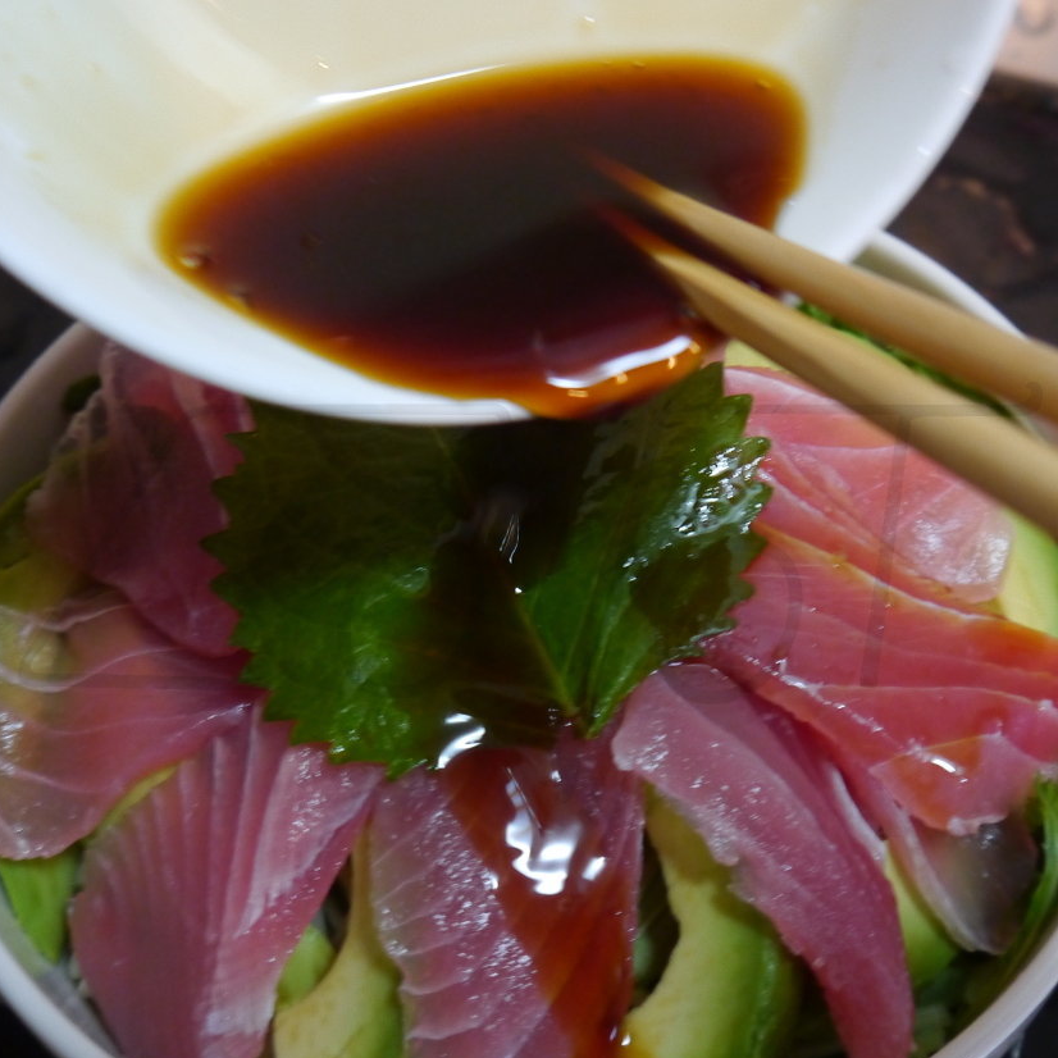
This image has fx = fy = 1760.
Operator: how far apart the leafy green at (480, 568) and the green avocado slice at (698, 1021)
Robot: 71 mm
